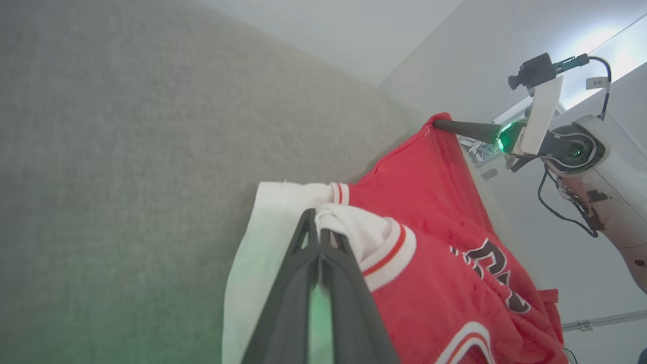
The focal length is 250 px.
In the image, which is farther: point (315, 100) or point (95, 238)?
point (315, 100)

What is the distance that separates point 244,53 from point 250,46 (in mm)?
16

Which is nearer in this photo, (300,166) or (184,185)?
(184,185)

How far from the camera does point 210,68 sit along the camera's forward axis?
153 mm

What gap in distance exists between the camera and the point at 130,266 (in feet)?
0.28

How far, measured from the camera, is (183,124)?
12.3cm

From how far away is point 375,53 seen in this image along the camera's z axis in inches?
23.44

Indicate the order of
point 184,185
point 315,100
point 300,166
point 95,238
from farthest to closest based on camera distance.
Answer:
1. point 315,100
2. point 300,166
3. point 184,185
4. point 95,238

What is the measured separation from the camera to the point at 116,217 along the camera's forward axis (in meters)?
0.09

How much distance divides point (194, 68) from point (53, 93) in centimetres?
6.8

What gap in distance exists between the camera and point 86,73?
0.356 feet

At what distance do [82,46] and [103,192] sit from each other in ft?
0.26

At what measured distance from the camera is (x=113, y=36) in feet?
0.41

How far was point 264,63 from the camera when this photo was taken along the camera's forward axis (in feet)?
0.62

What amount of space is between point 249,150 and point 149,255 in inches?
2.68

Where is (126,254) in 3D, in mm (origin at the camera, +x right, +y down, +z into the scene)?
(-70, 28, 86)

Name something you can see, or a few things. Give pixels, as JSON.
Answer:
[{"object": "garment", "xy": [445, 212]}]

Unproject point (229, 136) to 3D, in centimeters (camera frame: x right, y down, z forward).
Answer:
(-5.0, -2.1, 13.5)
